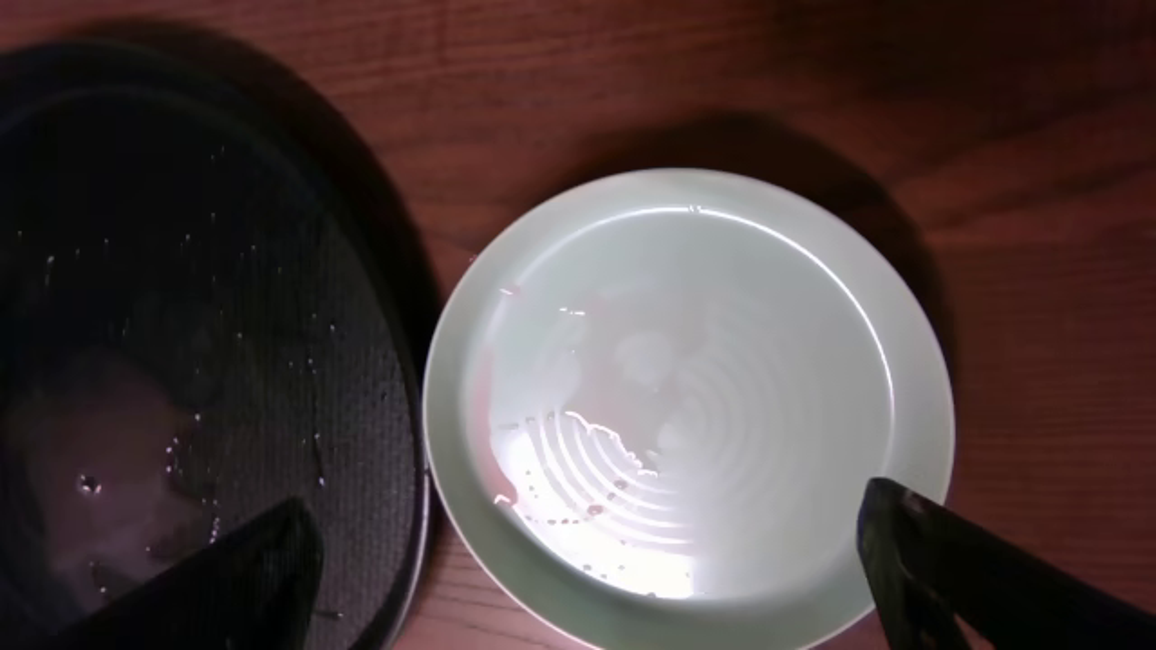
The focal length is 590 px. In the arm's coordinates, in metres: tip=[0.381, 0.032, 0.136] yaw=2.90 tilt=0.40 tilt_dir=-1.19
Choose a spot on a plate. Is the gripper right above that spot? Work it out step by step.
Plate: pixel (687, 398)
Where the gripper would land: (659, 376)
Error right in the image ≈ 0.010 m
Error up in the image ≈ -0.009 m
Image right, in the arm's axes = (cos(yaw), sin(yaw)) = (cos(2.90), sin(2.90)) = (-0.971, 0.239)
Image up, in the arm's axes = (-sin(yaw), cos(yaw)) = (-0.239, -0.971)
Move = error right × image right + error up × image up = 0.010 × (-0.971, 0.239) + (-0.009) × (-0.239, -0.971) = (-0.008, 0.011) m
Goal = tip + move = (0.381, 0.032) + (-0.008, 0.011) = (0.373, 0.043) m
Distance to move = √((-0.008)² + 0.011²) = 0.014 m
Lined up (within 0.02 m)? 0.014 < 0.02, so yes
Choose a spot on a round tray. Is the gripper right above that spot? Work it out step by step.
Round tray: pixel (181, 362)
Where the gripper would land: (659, 376)
Error right in the image ≈ -0.240 m
Error up in the image ≈ -0.008 m (measured in the arm's xy plane; from this camera angle, the point appears above the landing spot)
Image right, in the arm's axes = (cos(yaw), sin(yaw)) = (cos(2.90), sin(2.90)) = (-0.971, 0.239)
Image up, in the arm's axes = (-sin(yaw), cos(yaw)) = (-0.239, -0.971)
Move = error right × image right + error up × image up = -0.240 × (-0.971, 0.239) + (-0.008) × (-0.239, -0.971) = (0.235, -0.050) m
Goal = tip + move = (0.381, 0.032) + (0.235, -0.050) = (0.616, -0.018) m
Distance to move = √(0.235² + (-0.050)²) = 0.240 m
Lined up (within 0.02 m)? 0.240 ≥ 0.02, so no
